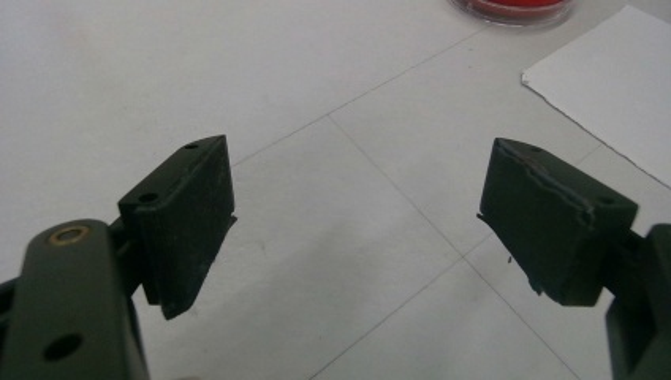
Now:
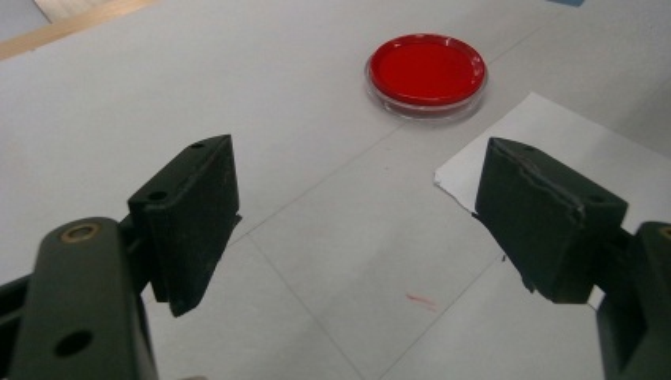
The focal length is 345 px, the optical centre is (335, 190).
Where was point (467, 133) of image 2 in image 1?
[556, 40]
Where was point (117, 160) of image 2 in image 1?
[182, 39]
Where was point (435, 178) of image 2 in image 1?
[524, 78]
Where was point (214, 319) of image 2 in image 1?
[297, 187]
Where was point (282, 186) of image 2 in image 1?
[360, 74]
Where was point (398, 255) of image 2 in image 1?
[486, 145]
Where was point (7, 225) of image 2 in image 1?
[73, 90]
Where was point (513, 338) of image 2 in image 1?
hidden
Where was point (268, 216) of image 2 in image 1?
[346, 100]
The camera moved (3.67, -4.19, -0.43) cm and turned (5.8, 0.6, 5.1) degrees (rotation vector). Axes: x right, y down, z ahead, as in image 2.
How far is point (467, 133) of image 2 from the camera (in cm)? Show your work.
Same point in image 1: (556, 40)
Lens distortion: small
Corrected for the turn = (556, 40) rotated by (-5.8, -0.6, -5.1) degrees = (530, 63)
Parallax in y = 63 - 133 = -70 px
Pixels from centre = 63 - 190 = -127 px
Depth = (focal length * move down - pixels from centre * move ahead) / parallax = (345 * (-4.19) - (-127) * (-0.43)) / (-70) = (-1445.55 - 54.61) / (-70) = -1500.16 / (-70) = 21.4 cm
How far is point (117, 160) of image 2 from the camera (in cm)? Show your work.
Same point in image 1: (182, 39)
Lens distortion: small
Corrected for the turn = (182, 39) rotated by (-5.8, -0.6, -5.1) degrees = (172, 92)
Parallax in y = 92 - 160 = -68 px
Pixels from centre = 92 - 190 = -98 px
Depth = (focal length * move down - pixels from centre * move ahead) / parallax = (345 * (-4.19) - (-98) * (-0.43)) / (-68) = (-1445.55 - 42.14) / (-68) = -1487.69 / (-68) = 21.9 cm
